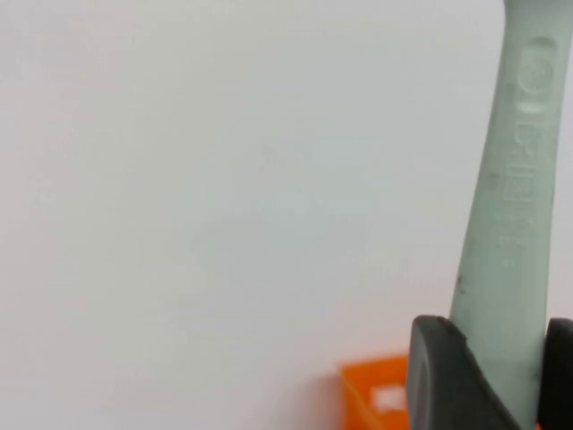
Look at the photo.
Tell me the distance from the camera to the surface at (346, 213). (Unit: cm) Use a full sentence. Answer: From the lens, the surface at (346, 213) is about 48.9 centimetres away.
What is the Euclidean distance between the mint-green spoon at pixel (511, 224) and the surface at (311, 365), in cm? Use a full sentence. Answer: The mint-green spoon at pixel (511, 224) and the surface at (311, 365) are 42.7 centimetres apart.
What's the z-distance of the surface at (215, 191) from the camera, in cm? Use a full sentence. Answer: Judging by eye, the surface at (215, 191) is 45.5 centimetres from the camera.
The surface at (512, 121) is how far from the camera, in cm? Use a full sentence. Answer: In this image, the depth of the surface at (512, 121) is roughly 10.8 centimetres.
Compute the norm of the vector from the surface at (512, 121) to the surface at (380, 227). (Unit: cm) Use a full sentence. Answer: A string stretched from the surface at (512, 121) to the surface at (380, 227) would measure 39.5 centimetres.
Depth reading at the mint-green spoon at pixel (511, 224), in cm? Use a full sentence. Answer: The distance from the camera to the mint-green spoon at pixel (511, 224) is 10.7 centimetres.
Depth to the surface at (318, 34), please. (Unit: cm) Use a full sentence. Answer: The depth at the surface at (318, 34) is 45.7 centimetres.
